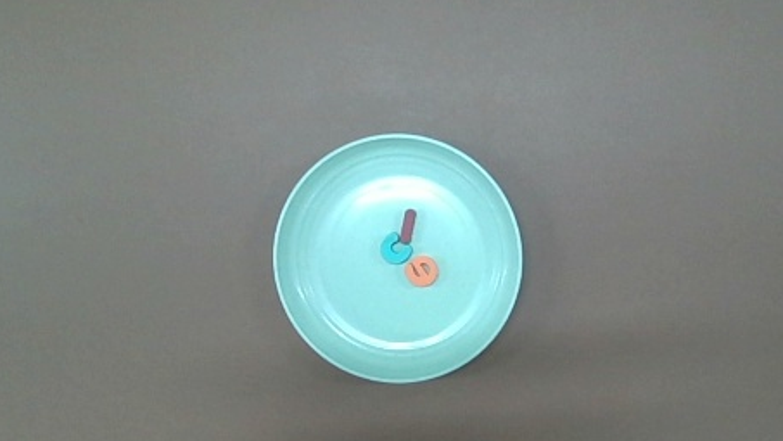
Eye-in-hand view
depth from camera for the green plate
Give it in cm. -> about 55 cm
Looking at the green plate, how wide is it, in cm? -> about 20 cm
